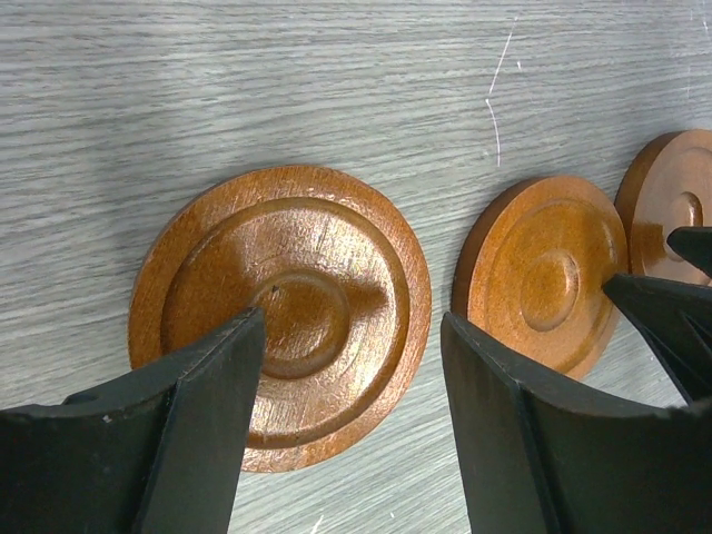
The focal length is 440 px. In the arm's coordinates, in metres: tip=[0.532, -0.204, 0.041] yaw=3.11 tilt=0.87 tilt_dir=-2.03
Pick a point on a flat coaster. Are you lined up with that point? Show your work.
Flat coaster: at (284, 300)
Where the gripper would land, going straight down: (339, 313)
Gap right in the picture ~ -0.020 m
Gap up in the picture ~ 0.006 m
Picture right, in the arm's axes = (cos(yaw), sin(yaw)) = (cos(3.11), sin(3.11)) = (-1.000, 0.032)
Picture up, in the arm's axes = (-sin(yaw), cos(yaw)) = (-0.032, -1.000)
Move = gap right * picture right + gap up * picture up = -0.020 * (-1.000, 0.032) + 0.006 * (-0.032, -1.000) = (0.020, -0.007) m
New position = tip + move = (0.532, -0.204) + (0.020, -0.007) = (0.552, -0.211) m
Distance to move = sqrt(0.020**2 + (-0.007)**2) = 0.021 m
Lined up (within 0.02 m)? 0.021 >= 0.02, so no
